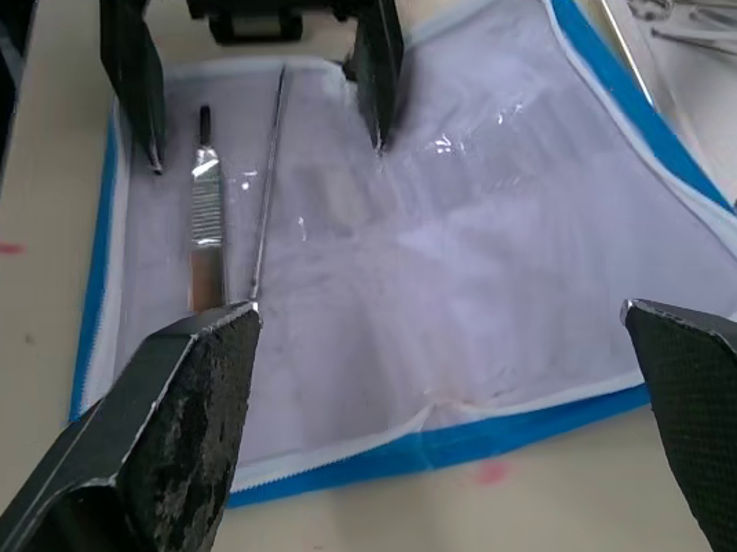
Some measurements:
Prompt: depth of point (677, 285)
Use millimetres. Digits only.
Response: 136

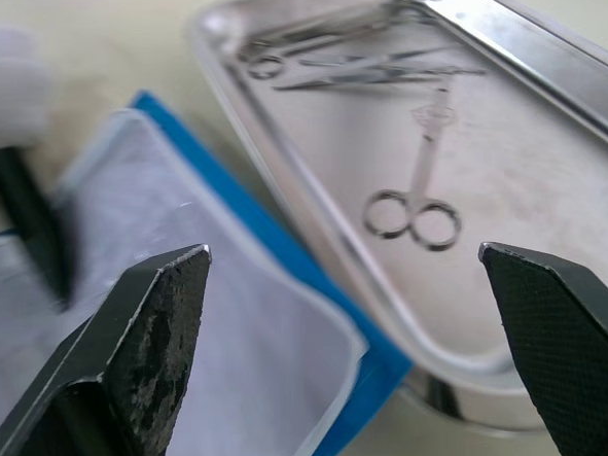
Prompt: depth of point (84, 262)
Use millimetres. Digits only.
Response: 169

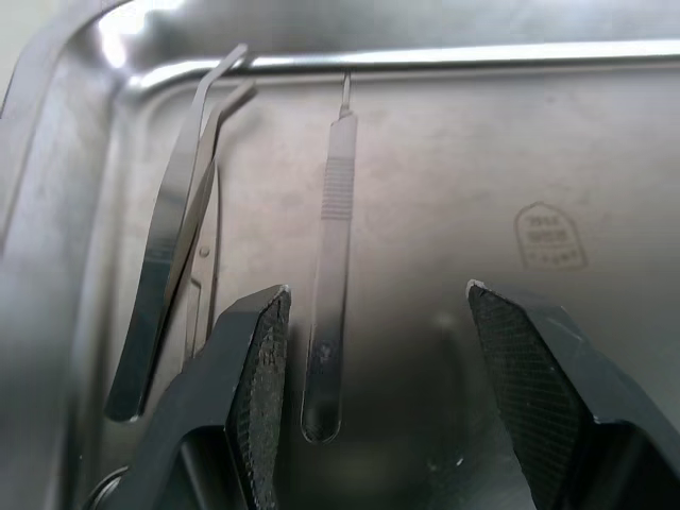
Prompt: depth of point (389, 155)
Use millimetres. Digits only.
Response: 124

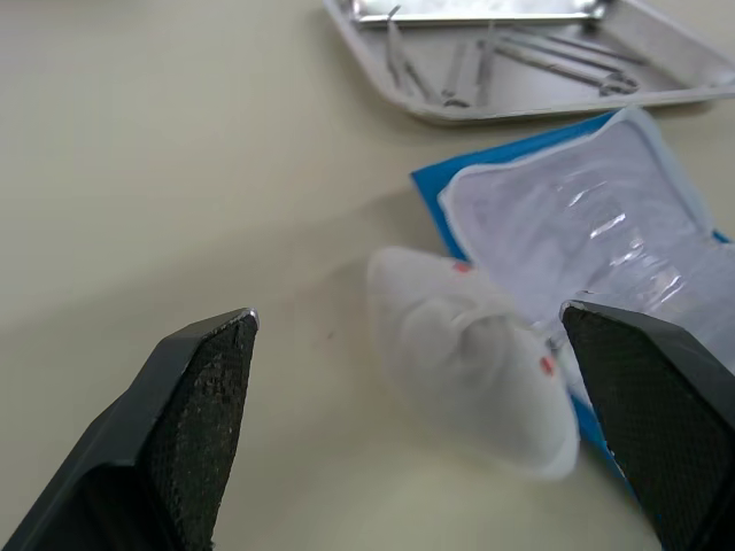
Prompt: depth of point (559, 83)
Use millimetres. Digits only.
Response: 339

